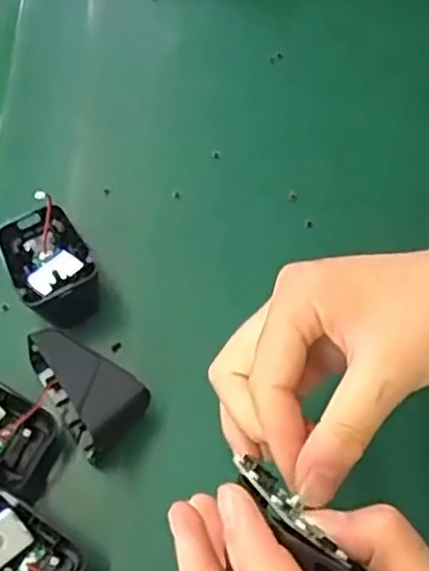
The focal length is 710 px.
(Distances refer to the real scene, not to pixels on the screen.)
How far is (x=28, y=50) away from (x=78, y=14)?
0.149 feet

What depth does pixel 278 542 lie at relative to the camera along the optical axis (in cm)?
21.5

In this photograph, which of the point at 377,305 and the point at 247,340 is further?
the point at 247,340

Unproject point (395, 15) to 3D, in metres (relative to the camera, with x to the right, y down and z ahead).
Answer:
(0.128, -0.190, 0.486)

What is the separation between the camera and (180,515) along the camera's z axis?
0.846ft

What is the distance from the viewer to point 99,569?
0.364 meters

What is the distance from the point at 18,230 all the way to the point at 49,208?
24mm

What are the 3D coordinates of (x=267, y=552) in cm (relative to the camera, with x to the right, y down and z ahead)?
(1.6, 7.9, 21.2)

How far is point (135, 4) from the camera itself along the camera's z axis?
0.511 m

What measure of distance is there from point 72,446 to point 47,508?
0.033 metres

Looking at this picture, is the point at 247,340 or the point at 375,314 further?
the point at 247,340

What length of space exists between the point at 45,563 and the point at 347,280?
0.670ft

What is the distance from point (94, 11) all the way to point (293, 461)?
38.1cm

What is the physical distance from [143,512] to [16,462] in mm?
70

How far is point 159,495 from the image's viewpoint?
14.62 inches

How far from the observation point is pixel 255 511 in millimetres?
217

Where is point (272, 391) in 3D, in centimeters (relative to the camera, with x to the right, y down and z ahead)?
(2.2, 4.0, 26.7)

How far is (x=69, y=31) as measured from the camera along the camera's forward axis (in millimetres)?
508

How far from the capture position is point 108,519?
0.375 m

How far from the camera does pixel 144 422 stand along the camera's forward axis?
1.269 ft
